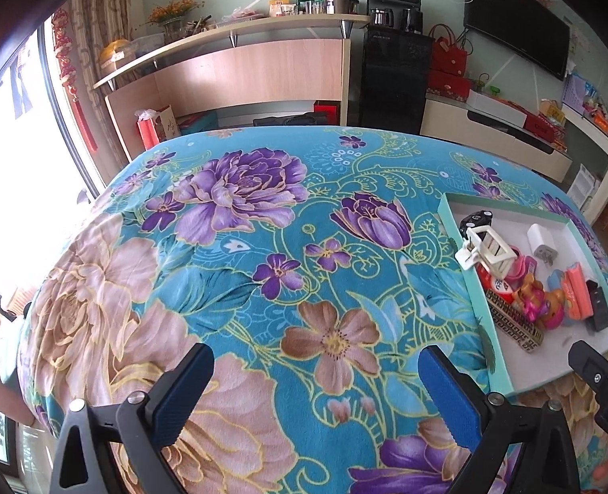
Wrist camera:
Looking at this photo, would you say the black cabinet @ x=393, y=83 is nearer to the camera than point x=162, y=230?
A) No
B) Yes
A
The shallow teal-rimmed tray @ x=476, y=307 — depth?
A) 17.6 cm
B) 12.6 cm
A
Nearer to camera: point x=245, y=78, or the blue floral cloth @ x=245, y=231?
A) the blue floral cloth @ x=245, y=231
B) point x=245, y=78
A
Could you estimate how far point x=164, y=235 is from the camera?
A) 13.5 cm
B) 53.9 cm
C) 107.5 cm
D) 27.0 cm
D
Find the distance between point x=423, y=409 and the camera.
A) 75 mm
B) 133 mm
B
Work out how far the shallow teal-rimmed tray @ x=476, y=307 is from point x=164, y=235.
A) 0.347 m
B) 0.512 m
A
